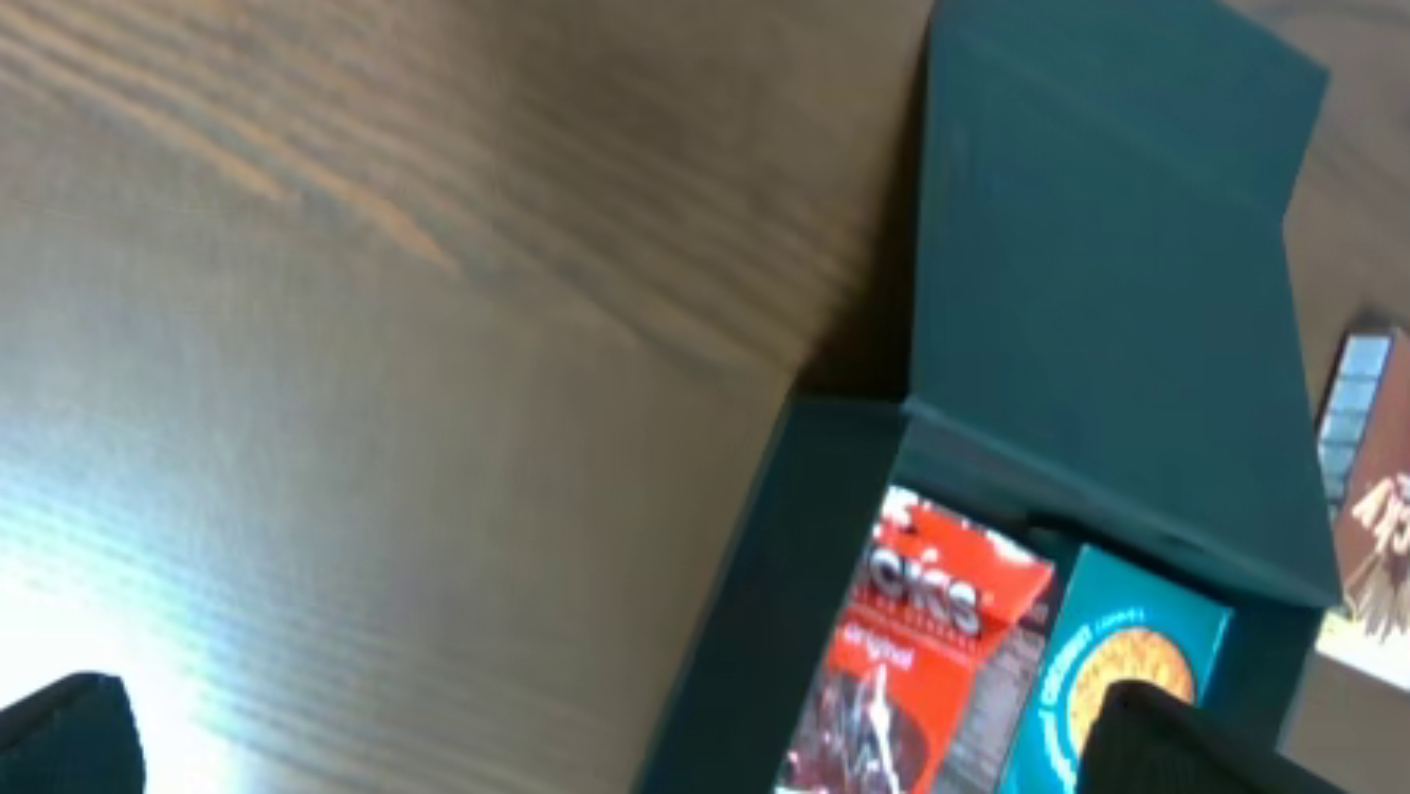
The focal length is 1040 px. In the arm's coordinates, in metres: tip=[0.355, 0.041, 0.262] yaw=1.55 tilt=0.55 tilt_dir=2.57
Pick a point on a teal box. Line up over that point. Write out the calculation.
Teal box: at (1141, 630)
Going straight down, the gripper lands at: (357, 466)
Offset right in the picture ≈ 0.286 m
Offset up in the picture ≈ -0.064 m
Picture right, in the arm's axes = (cos(yaw), sin(yaw)) = (cos(1.55), sin(1.55)) = (0.021, 1.000)
Picture up, in the arm's axes = (-sin(yaw), cos(yaw)) = (-1.000, 0.021)
Move = offset right × picture right + offset up × picture up = 0.286 × (0.021, 1.000) + (-0.064) × (-1.000, 0.021) = (0.070, 0.285) m
New position = tip + move = (0.355, 0.041) + (0.070, 0.285) = (0.425, 0.326) m
Distance to move = √(0.070² + 0.285²) = 0.293 m
Already lined up (within 0.02 m)? 0.293 ≥ 0.02, so no
